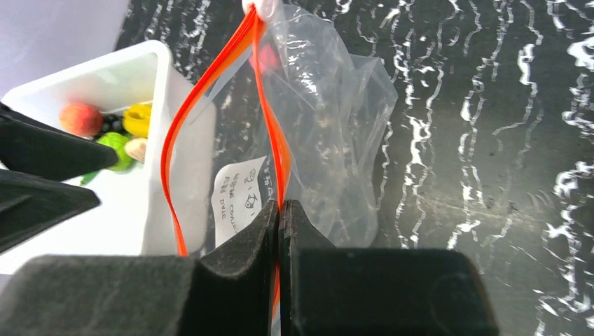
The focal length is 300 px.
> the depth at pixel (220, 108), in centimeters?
around 53.0 cm
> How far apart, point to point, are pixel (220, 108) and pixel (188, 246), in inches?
around 9.4 in
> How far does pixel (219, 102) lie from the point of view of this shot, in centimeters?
around 53.5 cm
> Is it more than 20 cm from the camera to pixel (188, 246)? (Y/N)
Y
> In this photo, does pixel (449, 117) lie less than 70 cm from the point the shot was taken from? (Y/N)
Y
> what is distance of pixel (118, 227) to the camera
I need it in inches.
around 22.0 in
